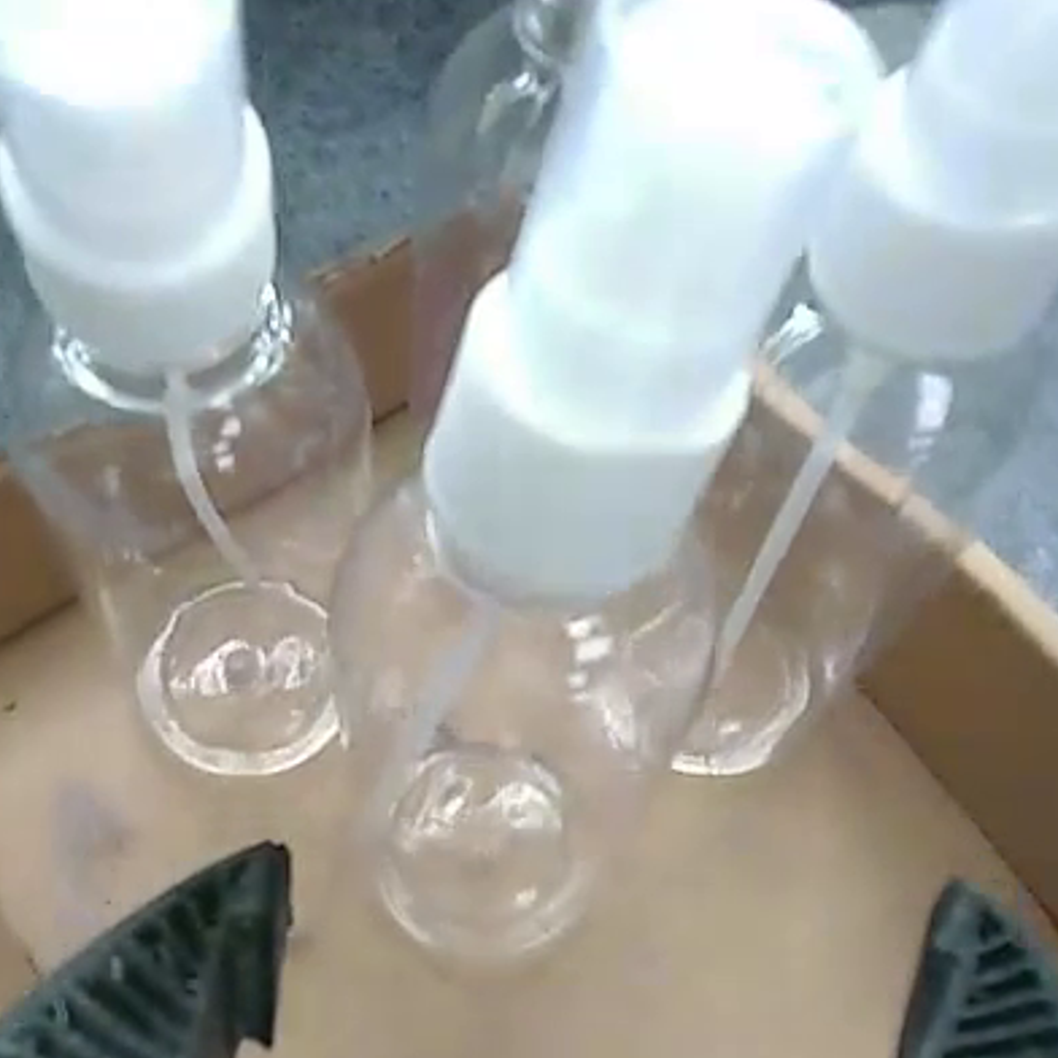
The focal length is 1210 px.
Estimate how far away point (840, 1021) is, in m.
0.191
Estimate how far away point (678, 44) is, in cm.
7.3
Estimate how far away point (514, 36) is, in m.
0.148
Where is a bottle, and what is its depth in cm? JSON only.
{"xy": [192, 408], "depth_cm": 11.9}
